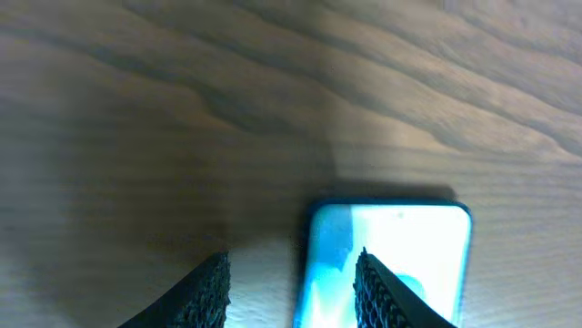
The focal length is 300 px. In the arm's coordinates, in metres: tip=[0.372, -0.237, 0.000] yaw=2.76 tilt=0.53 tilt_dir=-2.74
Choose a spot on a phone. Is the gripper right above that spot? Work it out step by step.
Phone: pixel (413, 232)
Spot straight below the gripper: (279, 257)
Error right in the picture ≈ 0.052 m
Error up in the picture ≈ 0.005 m
Picture right, in the arm's axes = (cos(yaw), sin(yaw)) = (cos(2.76), sin(2.76)) = (-0.928, 0.372)
Picture up, in the arm's axes = (-sin(yaw), cos(yaw)) = (-0.372, -0.928)
Move = error right × picture right + error up × picture up = 0.052 × (-0.928, 0.372) + 0.005 × (-0.372, -0.928) = (-0.050, 0.015) m
Target = tip + move = (0.372, -0.237) + (-0.050, 0.015) = (0.322, -0.222) m
Length of the move = √((-0.050)² + 0.015²) = 0.052 m
Lined up (within 0.02 m)? 0.052 ≥ 0.02, so no
